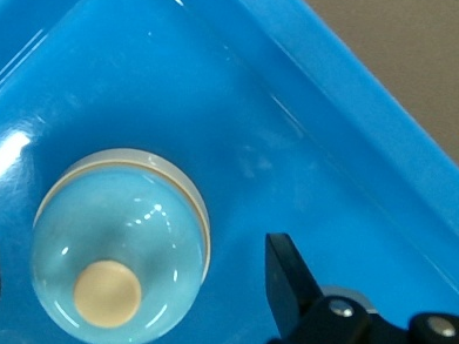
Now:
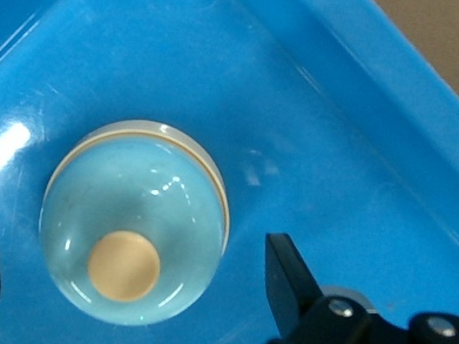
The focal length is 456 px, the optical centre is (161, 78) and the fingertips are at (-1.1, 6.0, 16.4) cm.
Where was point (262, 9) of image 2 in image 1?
[237, 43]
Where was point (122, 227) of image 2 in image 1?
[105, 256]
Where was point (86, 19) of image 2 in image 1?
[72, 53]
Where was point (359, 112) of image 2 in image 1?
[329, 136]
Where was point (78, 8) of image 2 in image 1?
[64, 42]
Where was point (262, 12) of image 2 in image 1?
[237, 45]
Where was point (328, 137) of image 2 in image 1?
[301, 158]
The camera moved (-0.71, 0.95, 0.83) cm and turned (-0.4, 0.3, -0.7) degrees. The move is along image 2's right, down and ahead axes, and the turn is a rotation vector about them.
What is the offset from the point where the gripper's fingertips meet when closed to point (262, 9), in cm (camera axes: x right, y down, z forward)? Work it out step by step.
Same point in image 1: (237, 43)
Lens distortion: small
With the camera's turn undone = (237, 43) rotated by (0.4, -0.3, 0.7) degrees = (235, 41)
Disparity in y = 41 − 9 = 32 px
Pixels from centre = 41 − 78 = -37 px
Depth = (focal length × move down − pixels from centre × move ahead) / disparity = (456 × 0.95 − (-37) × 0.83) / 32 = (433.2 − (-30.71)) / 32 = 463.91 / 32 = 14.5 cm
Right of the camera = (x − centre x) × depth / focal length = (262 − 161) × 14.5 / 456 = 3.2 cm
Down from the camera = (y − centre y) × depth / focal length = (9 − 78) × 14.5 / 456 = -2.2 cm
From the fingertips = (right, down, depth) − fingertips = (3.2, -2.2, 14.5) − (-1.1, 6.0, 16.4) = (4.3, -8.2, -1.9) cm
Between the fingers? no
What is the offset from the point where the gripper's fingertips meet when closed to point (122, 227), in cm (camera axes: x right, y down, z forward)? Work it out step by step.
Same point in image 1: (105, 256)
Lens distortion: small
With the camera's turn undone = (105, 256) rotated by (0.4, -0.3, 0.7) degrees = (101, 252)
Disparity in y = 252 − 227 = 25 px
Pixels from centre = 252 − 78 = 174 px
Depth = (focal length × move down − pixels from centre × move ahead) / disparity = (456 × 0.95 − 174 × 0.83) / 25 = (433.2 − 144.42) / 25 = 288.78 / 25 = 11.6 cm
Right of the camera = (x − centre x) × depth / focal length = (122 − 161) × 11.6 / 456 = -1.0 cm
Down from the camera = (y − centre y) × depth / focal length = (227 − 78) × 11.6 / 456 = 3.8 cm
From the fingertips = (right, down, depth) − fingertips = (-1.0, 3.8, 11.6) − (-1.1, 6.0, 16.4) = (0.1, -2.2, -4.8) cm
Between the fingers? no
